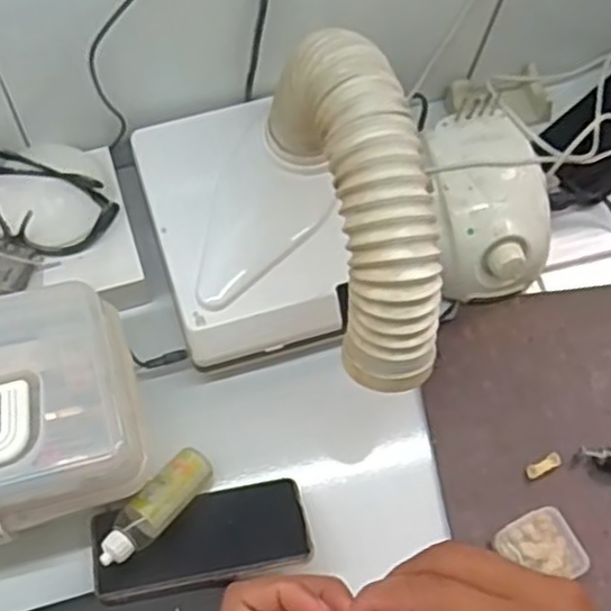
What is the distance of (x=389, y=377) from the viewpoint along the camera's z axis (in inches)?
20.12

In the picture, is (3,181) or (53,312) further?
(3,181)

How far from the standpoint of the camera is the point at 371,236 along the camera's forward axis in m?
0.47

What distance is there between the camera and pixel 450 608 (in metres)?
0.28

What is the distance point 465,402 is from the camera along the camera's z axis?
635 mm

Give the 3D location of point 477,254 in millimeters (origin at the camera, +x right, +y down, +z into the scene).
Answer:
(136, -39, 628)

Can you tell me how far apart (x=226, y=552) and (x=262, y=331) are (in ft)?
0.55

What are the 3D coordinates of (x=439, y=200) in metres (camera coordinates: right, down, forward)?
(0.106, -0.082, 0.632)

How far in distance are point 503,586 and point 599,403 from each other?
404 millimetres

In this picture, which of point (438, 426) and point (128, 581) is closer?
point (128, 581)

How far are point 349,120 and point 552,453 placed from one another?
1.056ft

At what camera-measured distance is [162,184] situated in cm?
63.2

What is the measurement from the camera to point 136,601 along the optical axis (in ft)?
1.73

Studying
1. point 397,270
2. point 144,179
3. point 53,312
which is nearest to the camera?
point 397,270

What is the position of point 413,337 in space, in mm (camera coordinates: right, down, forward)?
(68, 21, 490)

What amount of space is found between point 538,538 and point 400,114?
33.3 cm

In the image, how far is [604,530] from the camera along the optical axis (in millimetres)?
603

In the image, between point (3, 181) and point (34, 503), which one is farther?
point (3, 181)

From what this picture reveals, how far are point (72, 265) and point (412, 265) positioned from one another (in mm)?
288

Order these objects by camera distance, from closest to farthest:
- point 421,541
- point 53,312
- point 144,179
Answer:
point 53,312
point 421,541
point 144,179

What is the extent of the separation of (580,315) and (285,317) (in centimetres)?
26.7

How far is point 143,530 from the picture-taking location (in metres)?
0.55

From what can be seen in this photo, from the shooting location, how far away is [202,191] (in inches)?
24.73
